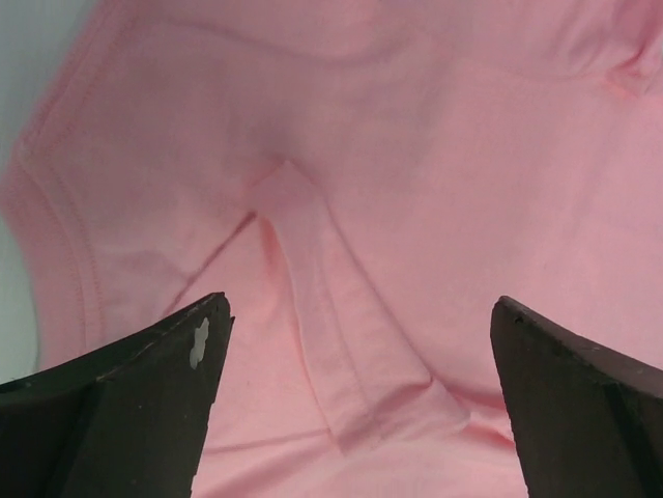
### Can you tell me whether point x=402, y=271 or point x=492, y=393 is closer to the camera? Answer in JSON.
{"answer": "point x=402, y=271"}

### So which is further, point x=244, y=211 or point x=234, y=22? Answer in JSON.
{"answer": "point x=244, y=211"}

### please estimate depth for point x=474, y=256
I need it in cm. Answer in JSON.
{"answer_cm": 23.9}

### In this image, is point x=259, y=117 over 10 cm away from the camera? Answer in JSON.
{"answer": true}

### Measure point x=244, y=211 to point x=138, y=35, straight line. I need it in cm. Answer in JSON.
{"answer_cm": 7.2}

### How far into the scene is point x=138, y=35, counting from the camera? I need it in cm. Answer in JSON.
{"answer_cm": 15.4}

